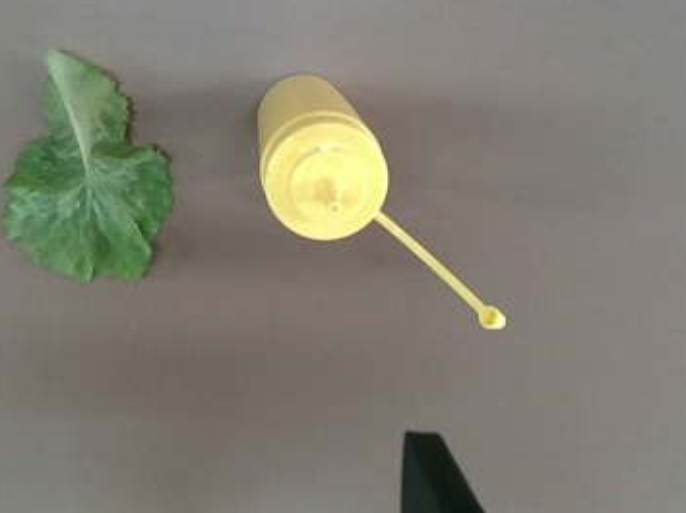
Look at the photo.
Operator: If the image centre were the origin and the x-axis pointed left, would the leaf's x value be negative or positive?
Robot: positive
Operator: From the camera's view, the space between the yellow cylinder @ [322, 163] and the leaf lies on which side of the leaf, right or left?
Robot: right
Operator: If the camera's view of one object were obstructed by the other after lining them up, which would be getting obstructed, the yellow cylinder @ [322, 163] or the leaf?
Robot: the leaf
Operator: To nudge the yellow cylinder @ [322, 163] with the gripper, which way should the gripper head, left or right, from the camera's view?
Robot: right
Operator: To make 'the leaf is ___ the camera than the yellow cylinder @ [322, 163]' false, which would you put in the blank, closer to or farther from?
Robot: closer to
